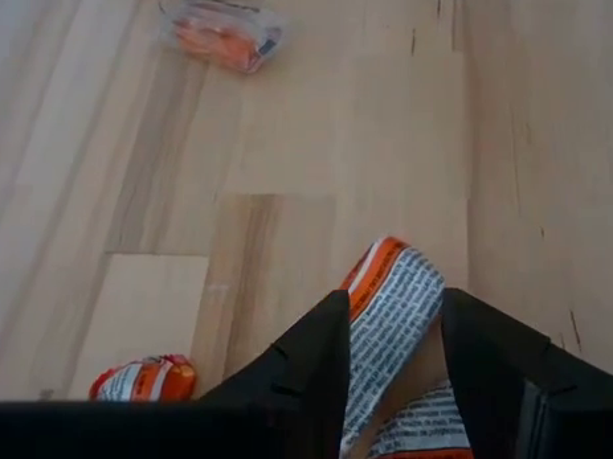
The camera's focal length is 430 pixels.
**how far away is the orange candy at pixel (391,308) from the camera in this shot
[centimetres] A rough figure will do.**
12

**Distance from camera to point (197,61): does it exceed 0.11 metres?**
Yep.

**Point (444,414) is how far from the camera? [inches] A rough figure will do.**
4

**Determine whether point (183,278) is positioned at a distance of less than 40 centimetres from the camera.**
Yep.

